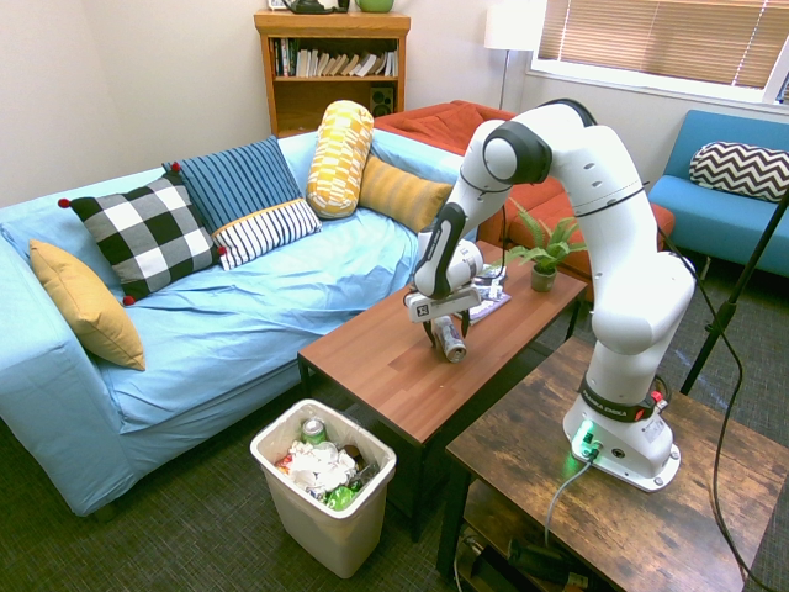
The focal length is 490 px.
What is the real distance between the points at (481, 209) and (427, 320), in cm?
41.6
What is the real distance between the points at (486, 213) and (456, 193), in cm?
7.4
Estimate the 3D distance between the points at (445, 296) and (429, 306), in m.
0.186
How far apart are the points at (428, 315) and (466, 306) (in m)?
0.106
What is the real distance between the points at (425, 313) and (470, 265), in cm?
22.1
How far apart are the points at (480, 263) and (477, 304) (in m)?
0.193
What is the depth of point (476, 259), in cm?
113.6
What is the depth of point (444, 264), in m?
1.049
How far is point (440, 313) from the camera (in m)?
1.299
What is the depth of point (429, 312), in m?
1.291
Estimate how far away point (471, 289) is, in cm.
127.5
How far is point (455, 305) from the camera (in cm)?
129.7
